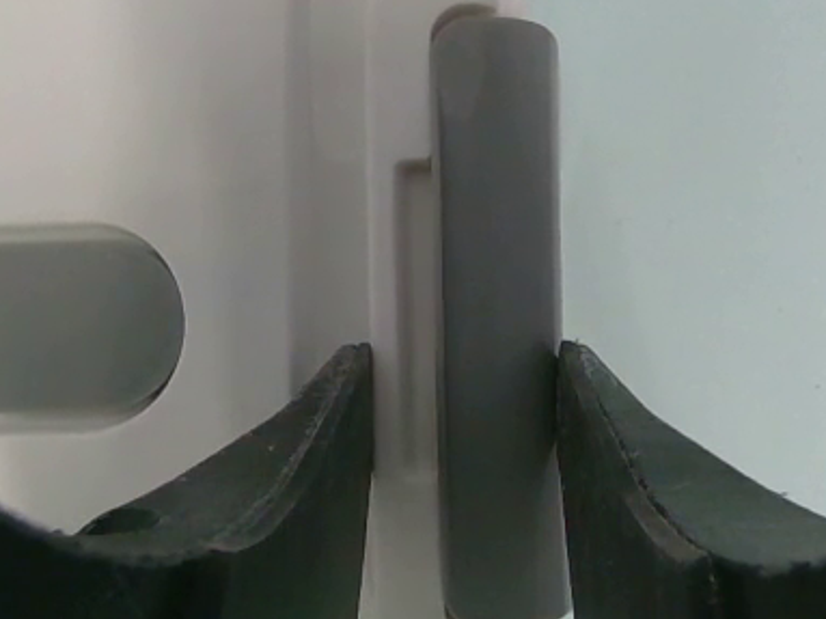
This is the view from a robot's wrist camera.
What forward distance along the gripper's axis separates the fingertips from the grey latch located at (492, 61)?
approximately 45 millimetres
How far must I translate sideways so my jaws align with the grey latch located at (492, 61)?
right: 5 millimetres
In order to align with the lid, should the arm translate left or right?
left
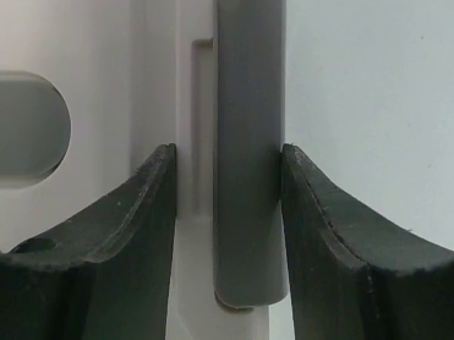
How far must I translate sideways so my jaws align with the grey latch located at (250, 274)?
right: 6 millimetres
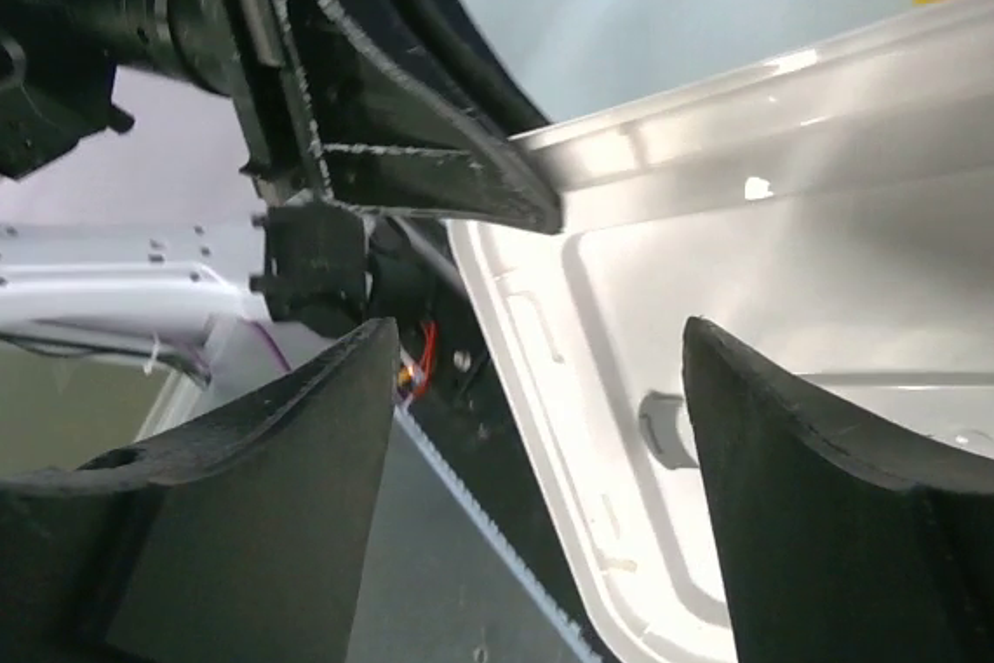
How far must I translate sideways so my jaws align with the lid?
right: 80 millimetres
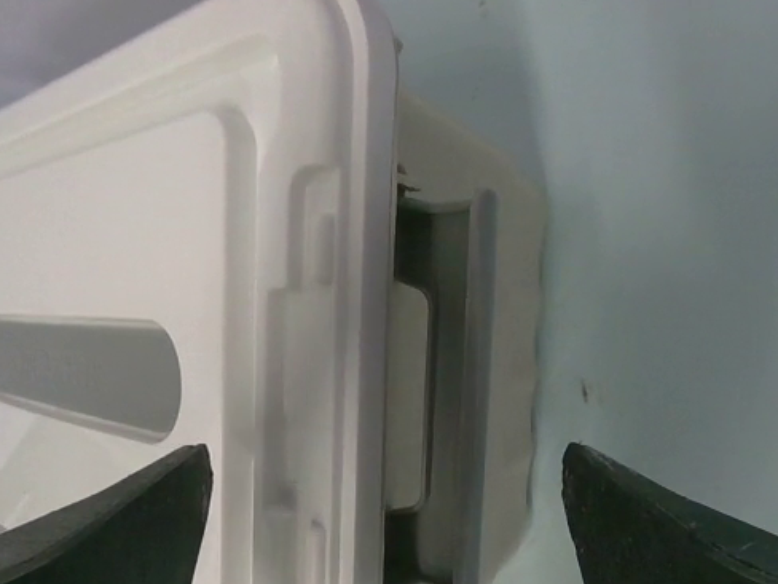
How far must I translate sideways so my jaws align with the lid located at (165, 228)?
left: 68 millimetres
